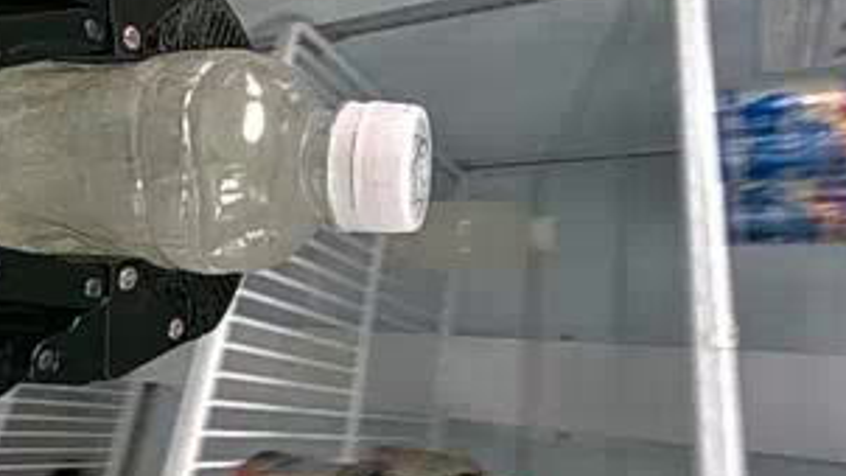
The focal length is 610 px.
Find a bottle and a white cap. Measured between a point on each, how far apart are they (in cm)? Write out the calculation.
Bottle: at (175, 161), depth ≈ 12.7 cm
White cap: at (382, 141), depth ≈ 13.4 cm
Offset in the image plane ≈ 4.3 cm
Depth offset = 13.4 - 12.7 = 0.7 cm
Total distance = √(offset in the image plane² + depth offset²) = √(4.3² + 0.7²) = 4.4 cm
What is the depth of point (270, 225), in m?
0.14
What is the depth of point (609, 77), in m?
0.51
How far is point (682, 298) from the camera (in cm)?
60.1
